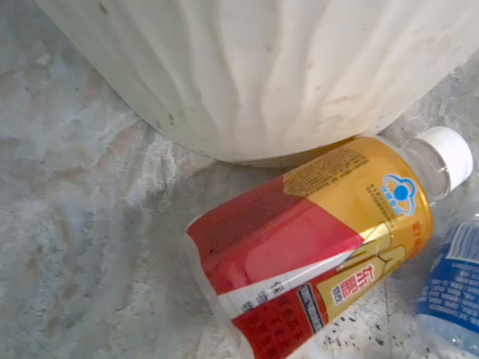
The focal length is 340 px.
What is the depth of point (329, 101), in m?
0.111
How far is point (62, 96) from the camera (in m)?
0.195
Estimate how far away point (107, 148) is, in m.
0.191
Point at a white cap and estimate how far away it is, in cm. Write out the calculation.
Location: (445, 140)
Opposite edges: (432, 127), (466, 178)
Span in pixels = sqrt((466 - 432)^2 + (178 - 127)^2) = 61 px
True span ≈ 2.7 cm
Depth = focal length * true span / span in pixels = 340 * 2.7 / 61 = 15.0 cm
